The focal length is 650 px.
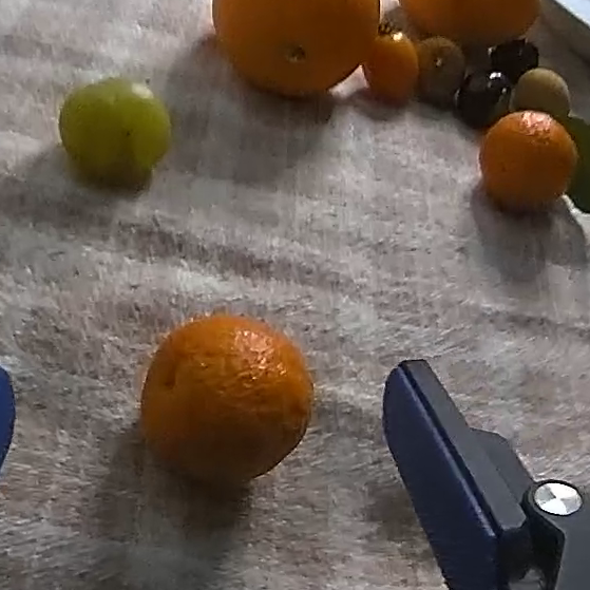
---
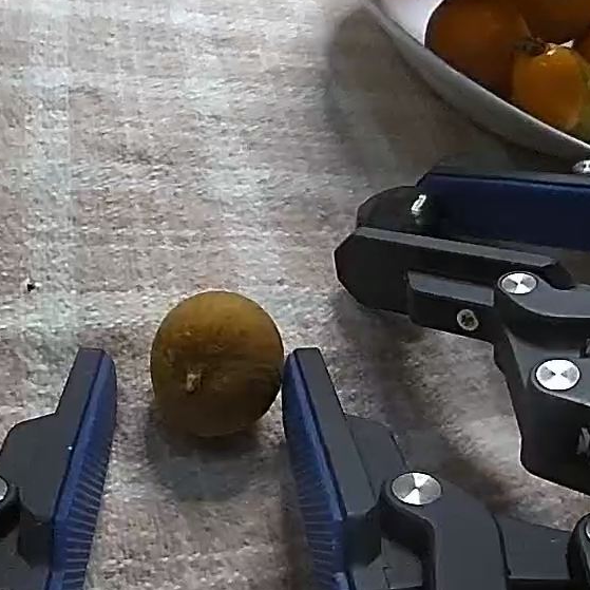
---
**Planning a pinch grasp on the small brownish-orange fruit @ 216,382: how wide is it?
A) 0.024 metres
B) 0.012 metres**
A)

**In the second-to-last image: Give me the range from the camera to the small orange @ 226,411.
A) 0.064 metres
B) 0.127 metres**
B)

